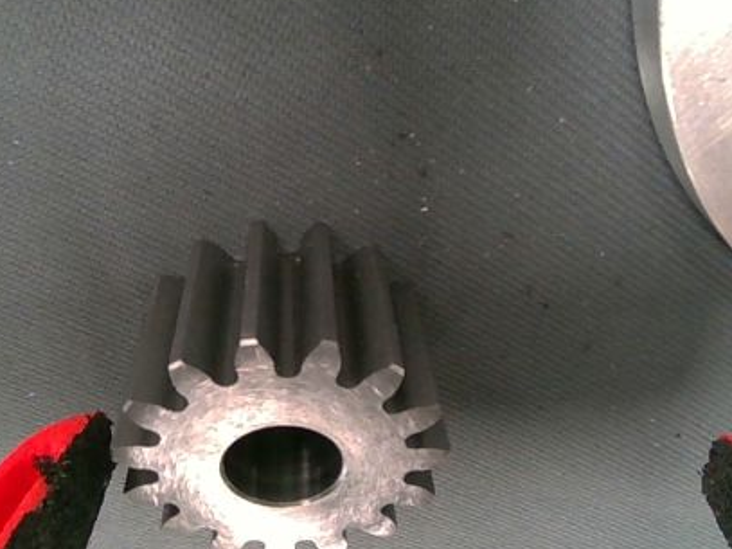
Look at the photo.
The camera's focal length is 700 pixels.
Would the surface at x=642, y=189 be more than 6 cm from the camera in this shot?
yes

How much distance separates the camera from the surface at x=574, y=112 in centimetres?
8.7 cm

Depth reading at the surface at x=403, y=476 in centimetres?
8.6 cm

